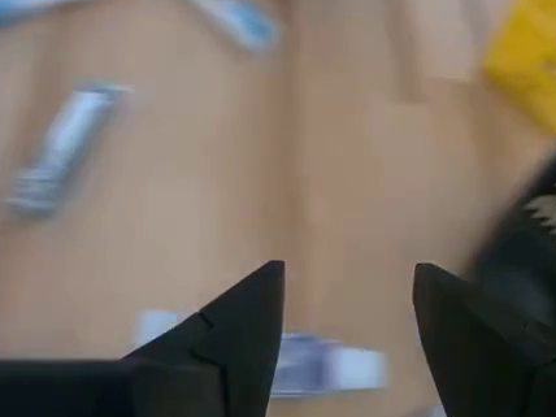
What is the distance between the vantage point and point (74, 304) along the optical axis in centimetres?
18.5

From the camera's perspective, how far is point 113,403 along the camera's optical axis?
3.6 cm

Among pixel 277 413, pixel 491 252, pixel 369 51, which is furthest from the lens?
pixel 369 51

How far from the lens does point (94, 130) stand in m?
0.22

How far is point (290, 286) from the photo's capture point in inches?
7.94

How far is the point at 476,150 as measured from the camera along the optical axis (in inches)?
10.06

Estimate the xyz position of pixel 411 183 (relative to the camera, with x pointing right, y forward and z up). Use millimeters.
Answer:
(77, 237, 14)

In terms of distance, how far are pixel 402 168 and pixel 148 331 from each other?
0.517ft

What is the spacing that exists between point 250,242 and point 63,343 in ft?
0.29

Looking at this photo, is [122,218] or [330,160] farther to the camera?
[330,160]

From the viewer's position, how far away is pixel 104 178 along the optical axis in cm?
21.0

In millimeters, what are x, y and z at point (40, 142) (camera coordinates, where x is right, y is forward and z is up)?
(-112, 212, 32)

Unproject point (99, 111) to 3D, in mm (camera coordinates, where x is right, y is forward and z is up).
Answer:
(-89, 221, 49)

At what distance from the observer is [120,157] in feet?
0.71

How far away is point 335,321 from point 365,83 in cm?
15.0

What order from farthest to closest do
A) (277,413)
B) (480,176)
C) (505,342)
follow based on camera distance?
(480,176)
(277,413)
(505,342)

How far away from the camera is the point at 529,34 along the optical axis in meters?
0.24

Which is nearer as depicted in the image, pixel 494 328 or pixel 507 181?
pixel 494 328

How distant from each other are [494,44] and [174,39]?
20.3cm

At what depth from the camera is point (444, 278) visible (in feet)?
0.29

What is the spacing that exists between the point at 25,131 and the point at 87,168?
0.114 ft

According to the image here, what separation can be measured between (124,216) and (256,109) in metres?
0.09

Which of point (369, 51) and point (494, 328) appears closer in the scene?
point (494, 328)
